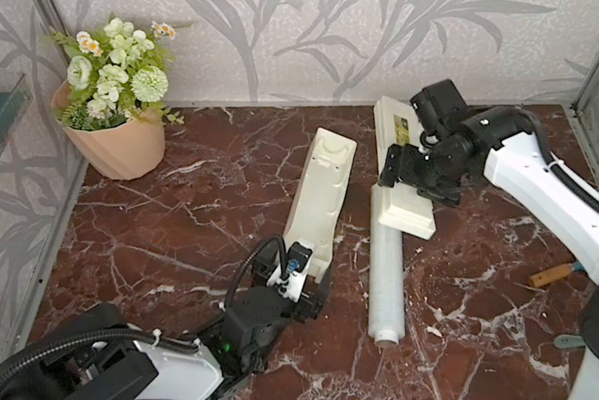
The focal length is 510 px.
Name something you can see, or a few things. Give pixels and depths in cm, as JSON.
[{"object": "potted white flower plant", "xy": [109, 97], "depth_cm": 87.9}]
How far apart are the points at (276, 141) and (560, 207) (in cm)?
72.7
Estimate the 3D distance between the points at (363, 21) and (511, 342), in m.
0.692
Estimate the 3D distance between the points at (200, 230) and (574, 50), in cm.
92.0
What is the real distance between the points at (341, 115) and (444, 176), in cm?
52.9
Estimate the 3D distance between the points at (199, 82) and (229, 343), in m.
0.721
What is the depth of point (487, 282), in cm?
95.0
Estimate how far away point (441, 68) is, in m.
1.207
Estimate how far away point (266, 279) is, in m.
0.763
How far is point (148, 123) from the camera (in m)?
0.974
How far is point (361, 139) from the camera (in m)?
1.169
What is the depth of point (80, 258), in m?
0.975
